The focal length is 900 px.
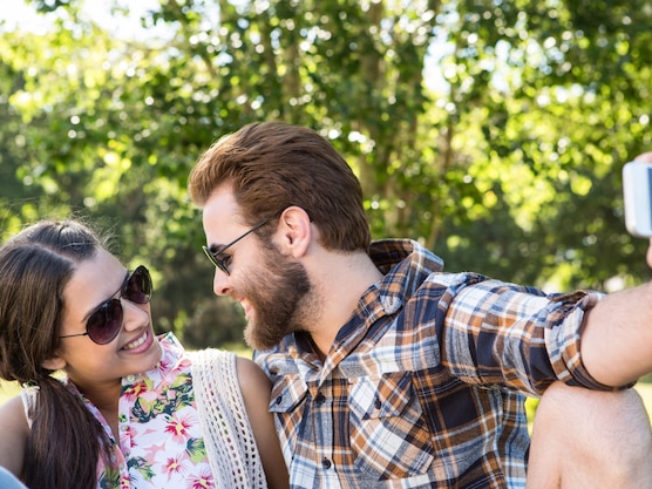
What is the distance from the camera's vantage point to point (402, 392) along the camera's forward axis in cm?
263

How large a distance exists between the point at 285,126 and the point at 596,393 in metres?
1.41

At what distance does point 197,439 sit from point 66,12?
588cm

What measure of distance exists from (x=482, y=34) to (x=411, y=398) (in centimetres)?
455

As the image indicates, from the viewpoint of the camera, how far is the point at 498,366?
2.36 m

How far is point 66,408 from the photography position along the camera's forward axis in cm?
288

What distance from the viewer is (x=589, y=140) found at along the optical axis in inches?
316

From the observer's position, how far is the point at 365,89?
577 cm

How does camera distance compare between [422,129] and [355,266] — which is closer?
[355,266]

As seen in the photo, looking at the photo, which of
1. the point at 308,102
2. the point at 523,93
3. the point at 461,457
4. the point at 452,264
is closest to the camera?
the point at 461,457

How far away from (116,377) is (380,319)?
0.92 metres

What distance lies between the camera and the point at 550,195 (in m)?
12.4

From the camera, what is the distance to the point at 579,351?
2106mm

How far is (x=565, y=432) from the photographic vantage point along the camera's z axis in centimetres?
225

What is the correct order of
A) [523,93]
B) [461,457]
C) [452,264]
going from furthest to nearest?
[452,264] > [523,93] > [461,457]

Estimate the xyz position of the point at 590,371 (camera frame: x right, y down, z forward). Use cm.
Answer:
(62, 30, 211)

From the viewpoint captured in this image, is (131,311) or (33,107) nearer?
(131,311)

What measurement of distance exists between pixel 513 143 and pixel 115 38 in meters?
3.97

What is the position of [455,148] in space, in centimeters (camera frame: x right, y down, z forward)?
(146, -108, 1012)

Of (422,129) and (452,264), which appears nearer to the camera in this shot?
(422,129)

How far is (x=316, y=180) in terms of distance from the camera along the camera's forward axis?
2.97 m

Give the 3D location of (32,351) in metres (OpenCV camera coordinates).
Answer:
(-0.94, 0.34, 2.90)

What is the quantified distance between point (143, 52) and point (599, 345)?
643 cm
